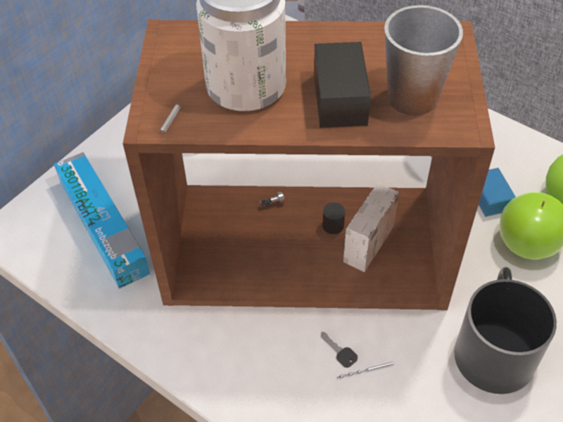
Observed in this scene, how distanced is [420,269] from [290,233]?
0.166 m

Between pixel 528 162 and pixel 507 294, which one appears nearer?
pixel 507 294

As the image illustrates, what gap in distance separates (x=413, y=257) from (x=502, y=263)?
4.39 inches

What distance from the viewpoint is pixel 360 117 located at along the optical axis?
718mm

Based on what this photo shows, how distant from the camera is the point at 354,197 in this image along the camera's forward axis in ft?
3.352

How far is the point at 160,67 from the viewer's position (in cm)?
78.2

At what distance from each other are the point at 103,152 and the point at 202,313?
0.299m

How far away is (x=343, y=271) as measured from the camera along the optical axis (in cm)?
95.2

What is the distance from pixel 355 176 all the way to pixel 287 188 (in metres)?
0.097

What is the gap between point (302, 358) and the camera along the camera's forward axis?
894 millimetres

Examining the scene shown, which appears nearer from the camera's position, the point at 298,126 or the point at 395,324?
the point at 298,126

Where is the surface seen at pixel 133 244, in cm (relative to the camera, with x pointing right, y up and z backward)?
(-17.7, -4.0, -94.7)

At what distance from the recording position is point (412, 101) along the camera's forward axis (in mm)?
719

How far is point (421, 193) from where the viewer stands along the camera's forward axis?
1025 millimetres

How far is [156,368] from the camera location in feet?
2.916

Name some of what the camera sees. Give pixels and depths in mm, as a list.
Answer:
- key (341,352): 894 mm
- block (495,193): 1004 mm

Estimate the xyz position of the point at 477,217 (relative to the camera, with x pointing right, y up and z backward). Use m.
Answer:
(0.251, -0.009, -1.015)

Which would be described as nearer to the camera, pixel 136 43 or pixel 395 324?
pixel 395 324
